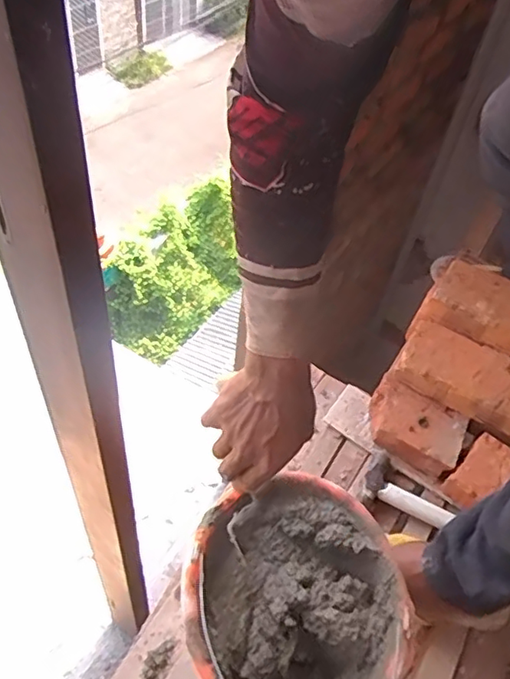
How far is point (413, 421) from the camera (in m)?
0.822
